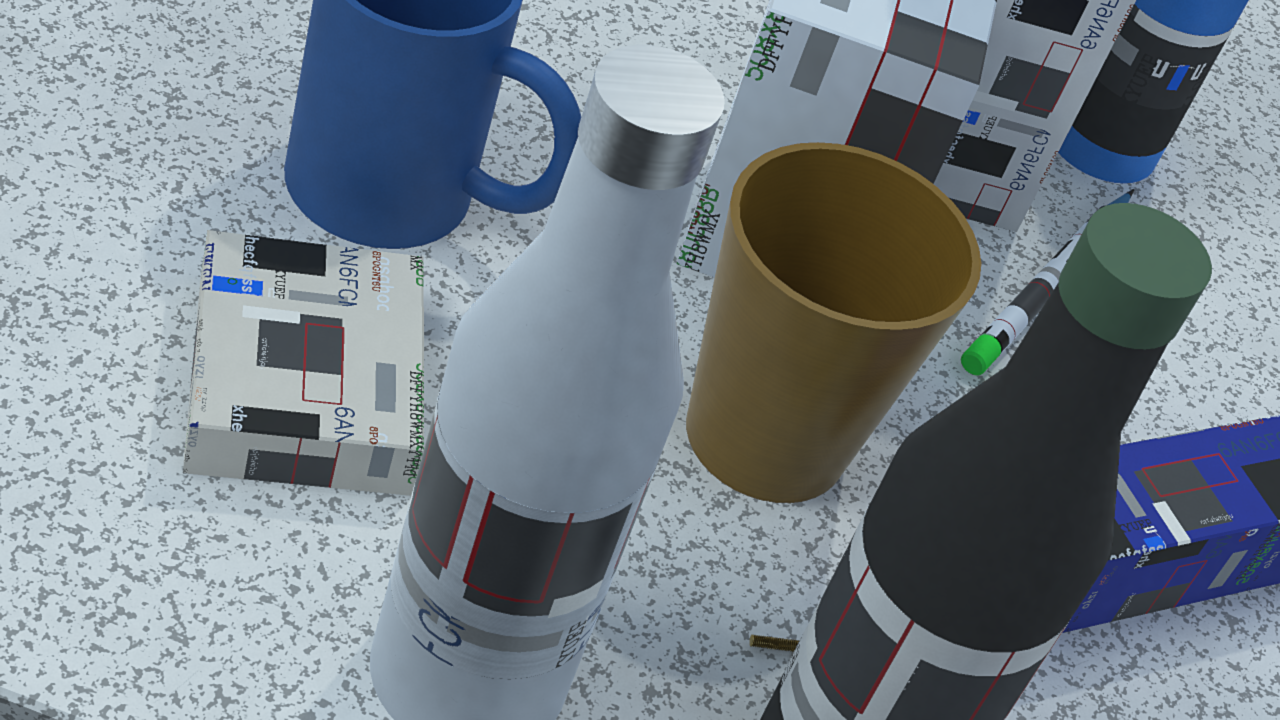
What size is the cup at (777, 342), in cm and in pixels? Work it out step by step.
Physical span ≈ 11.8 cm
Opposite edges: (696, 454), (905, 167)
Apparent span = √((905 - 696)² + (454 - 167)²) = 355 px
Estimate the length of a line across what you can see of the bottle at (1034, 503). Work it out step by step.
Physical span ≈ 5.8 cm
Opposite edges: (906, 437), (1112, 543)
Apparent span = √((1112 - 906)² + (543 - 437)²) = 232 px
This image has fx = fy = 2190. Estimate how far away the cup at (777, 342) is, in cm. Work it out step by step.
Distance = focal length × physical span / apparent span = 2190 × 11.8 / 355 = 72.8 cm
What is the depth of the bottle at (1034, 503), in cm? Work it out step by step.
Distance = focal length × physical span / apparent span = 2190 × 5.8 / 232 = 54.8 cm
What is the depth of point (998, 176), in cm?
83.4
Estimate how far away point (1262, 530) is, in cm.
71.9
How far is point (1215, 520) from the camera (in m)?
0.713
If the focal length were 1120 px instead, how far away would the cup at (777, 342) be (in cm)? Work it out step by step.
Distance = focal length × physical span / apparent span = 1120 × 11.8 / 355 = 37.2 cm
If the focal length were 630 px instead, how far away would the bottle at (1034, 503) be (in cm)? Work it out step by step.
Distance = focal length × physical span / apparent span = 630 × 5.8 / 232 = 15.8 cm
